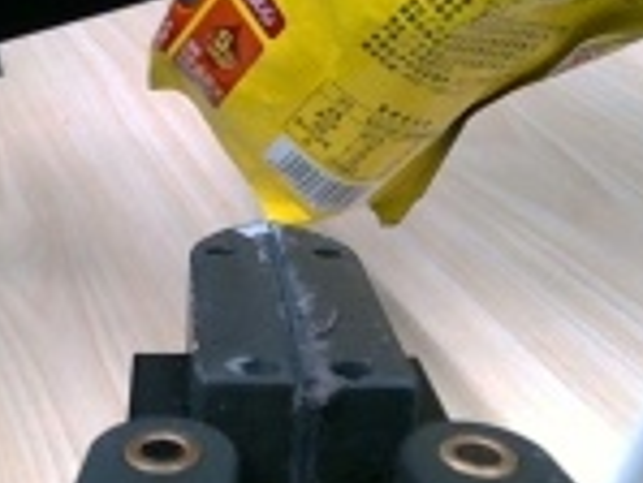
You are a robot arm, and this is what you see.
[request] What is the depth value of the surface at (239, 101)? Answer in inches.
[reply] 9 inches.
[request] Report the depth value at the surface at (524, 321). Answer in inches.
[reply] Close to 11 inches.
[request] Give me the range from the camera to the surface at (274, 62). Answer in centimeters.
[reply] Approximately 21 centimeters.
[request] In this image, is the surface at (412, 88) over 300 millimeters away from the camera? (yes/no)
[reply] No
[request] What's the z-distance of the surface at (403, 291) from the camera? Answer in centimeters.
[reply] Around 29 centimeters.
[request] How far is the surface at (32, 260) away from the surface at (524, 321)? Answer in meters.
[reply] ~0.16 meters
